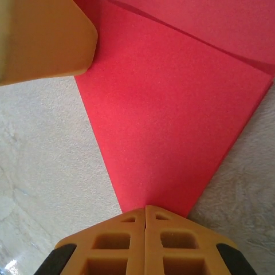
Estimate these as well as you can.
Say how far the spot at (166, 15) is from the paper at pixel (175, 114). Reply in plain English.
It comes to 3.0 cm.
How far is the spot at (238, 90) away from the spot at (75, 54)? Reply in plain English.
Approximately 5.3 cm.
Measure the straight-line distance from the spot at (244, 119) to the spot at (241, 234). Reply in plain English.
About 3.9 cm.
Depth-wise, which is further back, the spot at (74, 124) or the spot at (166, 15)? Reply in plain English.
The spot at (74, 124) is further.
Judge whether the paper at pixel (175, 114) lies more than 6 cm away from the camera. (yes/no)
yes
Are the camera and the spot at (196, 184) separated by more than 6 cm? (yes/no)
yes
What's the depth of the spot at (244, 119) in this frame? Reply in plain English.
That's 6.2 cm.
Tell me if the spot at (75, 54) is nearer to the camera than 12 cm. (yes/no)
yes
